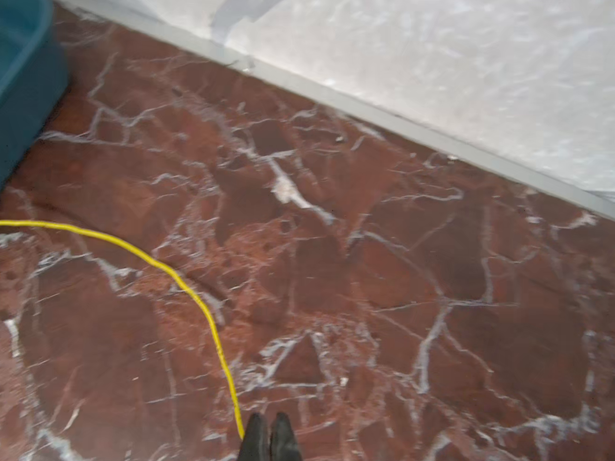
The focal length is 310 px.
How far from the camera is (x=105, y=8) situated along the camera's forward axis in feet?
1.02

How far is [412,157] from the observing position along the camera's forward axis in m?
0.35

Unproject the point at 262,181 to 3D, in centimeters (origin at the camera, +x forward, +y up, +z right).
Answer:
(29.5, 4.3, -4.5)

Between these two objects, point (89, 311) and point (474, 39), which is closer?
point (89, 311)

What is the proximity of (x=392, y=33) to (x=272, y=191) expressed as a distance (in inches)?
6.83

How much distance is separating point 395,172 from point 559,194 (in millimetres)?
195

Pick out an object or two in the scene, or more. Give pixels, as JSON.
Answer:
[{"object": "cable", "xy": [140, 254]}]

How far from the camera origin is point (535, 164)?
0.41 metres

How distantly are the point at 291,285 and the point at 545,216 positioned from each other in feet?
0.95

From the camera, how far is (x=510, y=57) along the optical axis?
31.3cm

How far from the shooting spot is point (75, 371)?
0.683 feet

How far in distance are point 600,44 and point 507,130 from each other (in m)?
0.10

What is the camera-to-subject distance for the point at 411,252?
0.32 m

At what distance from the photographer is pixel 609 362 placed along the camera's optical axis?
0.34m

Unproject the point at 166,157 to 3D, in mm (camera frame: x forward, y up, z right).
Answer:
(276, 62, -130)

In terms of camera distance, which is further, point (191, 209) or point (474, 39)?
point (474, 39)

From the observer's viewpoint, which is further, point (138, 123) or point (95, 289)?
point (138, 123)

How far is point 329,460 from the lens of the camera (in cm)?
24.3
